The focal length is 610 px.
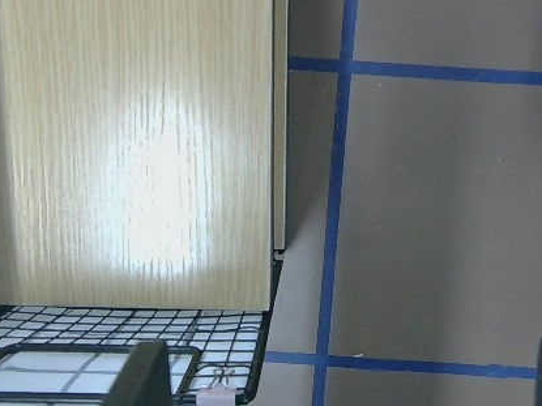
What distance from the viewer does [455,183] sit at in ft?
1.530

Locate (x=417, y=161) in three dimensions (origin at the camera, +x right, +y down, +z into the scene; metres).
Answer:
(0.114, -0.032, 0.466)

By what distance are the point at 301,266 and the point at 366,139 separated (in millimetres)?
112

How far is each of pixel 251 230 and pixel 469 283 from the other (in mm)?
184

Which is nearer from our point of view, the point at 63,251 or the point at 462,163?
the point at 63,251

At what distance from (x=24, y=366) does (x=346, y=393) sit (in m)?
0.245

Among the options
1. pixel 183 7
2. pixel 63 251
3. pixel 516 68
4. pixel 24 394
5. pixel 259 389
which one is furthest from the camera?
pixel 259 389

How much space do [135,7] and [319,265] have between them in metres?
0.230

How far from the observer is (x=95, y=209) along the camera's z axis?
42.0 centimetres

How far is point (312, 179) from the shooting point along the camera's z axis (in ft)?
1.538

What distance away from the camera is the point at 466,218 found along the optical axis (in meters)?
0.468

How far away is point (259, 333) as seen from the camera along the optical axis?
1.328 feet

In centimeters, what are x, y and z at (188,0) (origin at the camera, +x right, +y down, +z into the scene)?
(-5.3, -13.2, 40.0)

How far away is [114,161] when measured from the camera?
0.415 meters

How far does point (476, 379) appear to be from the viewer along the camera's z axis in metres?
0.480

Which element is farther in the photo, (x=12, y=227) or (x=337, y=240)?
(x=337, y=240)

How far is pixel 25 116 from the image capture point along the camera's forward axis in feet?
1.369

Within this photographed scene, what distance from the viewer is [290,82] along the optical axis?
462 mm

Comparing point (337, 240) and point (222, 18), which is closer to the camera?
point (222, 18)

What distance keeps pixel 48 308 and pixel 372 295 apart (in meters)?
0.248

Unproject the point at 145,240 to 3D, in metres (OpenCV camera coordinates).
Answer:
(-0.086, 0.026, 0.422)

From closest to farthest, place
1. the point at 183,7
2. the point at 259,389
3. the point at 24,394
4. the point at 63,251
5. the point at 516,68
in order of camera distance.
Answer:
the point at 24,394
the point at 183,7
the point at 63,251
the point at 516,68
the point at 259,389

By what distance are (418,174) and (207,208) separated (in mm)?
168
